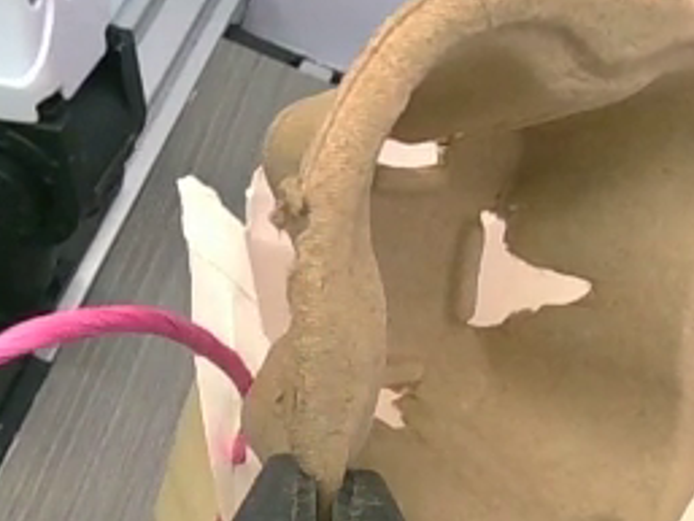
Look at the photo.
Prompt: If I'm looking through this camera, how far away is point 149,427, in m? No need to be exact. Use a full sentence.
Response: Point 149,427 sits 0.49m from the camera.

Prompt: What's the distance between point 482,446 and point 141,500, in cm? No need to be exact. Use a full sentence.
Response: The direct distance between point 482,446 and point 141,500 works out to 32cm.

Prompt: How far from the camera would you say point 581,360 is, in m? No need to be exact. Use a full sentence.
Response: The depth of point 581,360 is 0.19m.

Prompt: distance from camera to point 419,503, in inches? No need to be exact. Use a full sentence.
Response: In camera coordinates, point 419,503 has a depth of 7in.

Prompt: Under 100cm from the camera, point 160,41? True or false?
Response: True.

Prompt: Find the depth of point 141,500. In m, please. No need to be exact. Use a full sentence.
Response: Point 141,500 has a depth from the camera of 0.47m.

